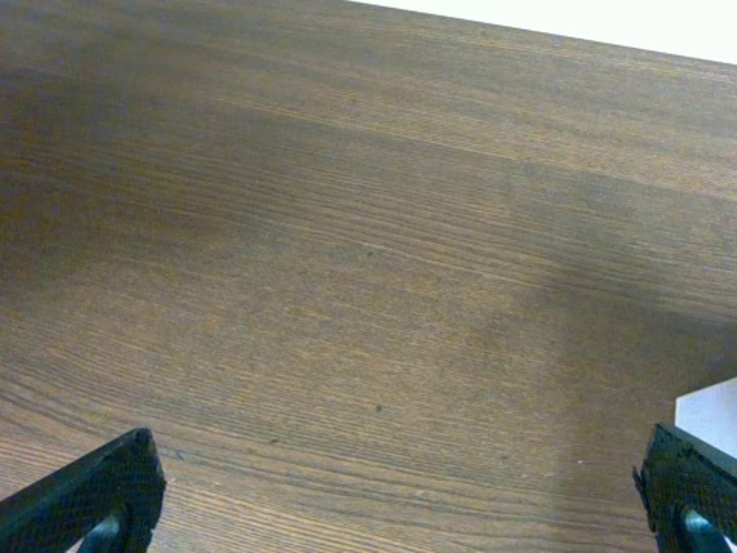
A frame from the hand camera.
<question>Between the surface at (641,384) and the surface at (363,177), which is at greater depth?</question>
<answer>surface at (363,177)</answer>
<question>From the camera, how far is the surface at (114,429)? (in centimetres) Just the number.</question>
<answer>32.1</answer>
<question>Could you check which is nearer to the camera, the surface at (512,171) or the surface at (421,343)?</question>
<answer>surface at (421,343)</answer>
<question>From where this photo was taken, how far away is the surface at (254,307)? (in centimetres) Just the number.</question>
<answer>35.0</answer>
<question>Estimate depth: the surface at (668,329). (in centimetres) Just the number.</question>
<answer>32.4</answer>
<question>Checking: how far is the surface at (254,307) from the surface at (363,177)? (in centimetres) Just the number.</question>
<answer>13.0</answer>
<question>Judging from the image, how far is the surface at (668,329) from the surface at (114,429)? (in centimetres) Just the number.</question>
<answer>36.7</answer>
